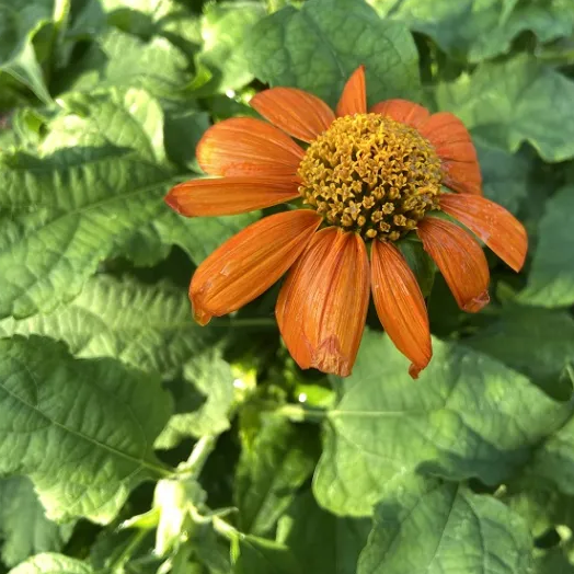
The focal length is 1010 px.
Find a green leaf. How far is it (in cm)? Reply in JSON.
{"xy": [426, 424], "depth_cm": 21.8}
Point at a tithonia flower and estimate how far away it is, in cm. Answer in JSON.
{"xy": [343, 219], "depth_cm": 18.8}
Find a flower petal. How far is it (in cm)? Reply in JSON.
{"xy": [326, 302], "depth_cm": 17.7}
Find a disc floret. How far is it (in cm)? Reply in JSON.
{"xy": [371, 176], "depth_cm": 18.9}
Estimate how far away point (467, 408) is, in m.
0.22
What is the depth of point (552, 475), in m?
0.22
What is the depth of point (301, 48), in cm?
21.8
